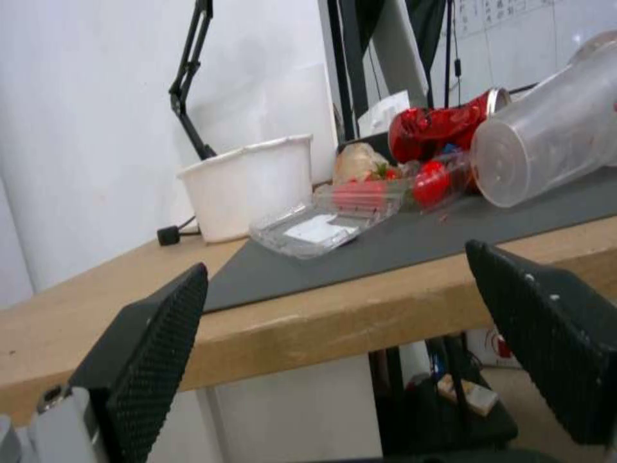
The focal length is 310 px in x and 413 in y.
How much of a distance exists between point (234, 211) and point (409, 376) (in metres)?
0.918

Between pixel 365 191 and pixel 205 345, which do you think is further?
pixel 365 191

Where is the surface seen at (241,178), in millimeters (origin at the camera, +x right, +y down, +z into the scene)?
(-96, -61, 440)

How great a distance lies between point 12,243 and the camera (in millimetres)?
846

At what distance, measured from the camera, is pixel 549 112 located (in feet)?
0.779

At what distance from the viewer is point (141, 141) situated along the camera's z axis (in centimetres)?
85.1

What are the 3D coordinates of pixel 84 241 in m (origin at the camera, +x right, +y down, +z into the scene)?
(-0.660, 0.010, 0.904)

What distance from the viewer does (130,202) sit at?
88.0cm

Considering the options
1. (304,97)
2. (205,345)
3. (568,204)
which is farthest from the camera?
(304,97)

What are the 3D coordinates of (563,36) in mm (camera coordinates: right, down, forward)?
(1897, -1127, 2334)

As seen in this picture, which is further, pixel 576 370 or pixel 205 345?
pixel 205 345

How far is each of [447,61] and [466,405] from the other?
3.785 feet

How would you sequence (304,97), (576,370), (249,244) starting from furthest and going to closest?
(304,97) > (249,244) > (576,370)

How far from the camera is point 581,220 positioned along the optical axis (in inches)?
7.61

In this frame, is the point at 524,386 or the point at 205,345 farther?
the point at 524,386

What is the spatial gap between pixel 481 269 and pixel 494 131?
0.179 meters

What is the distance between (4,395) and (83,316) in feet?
0.331

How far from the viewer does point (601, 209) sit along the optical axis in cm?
20.1

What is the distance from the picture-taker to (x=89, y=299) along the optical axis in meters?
0.355

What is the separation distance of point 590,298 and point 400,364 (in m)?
1.040

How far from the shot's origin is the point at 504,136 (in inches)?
9.53

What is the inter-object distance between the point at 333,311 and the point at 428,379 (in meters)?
1.228

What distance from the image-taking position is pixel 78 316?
0.295 metres
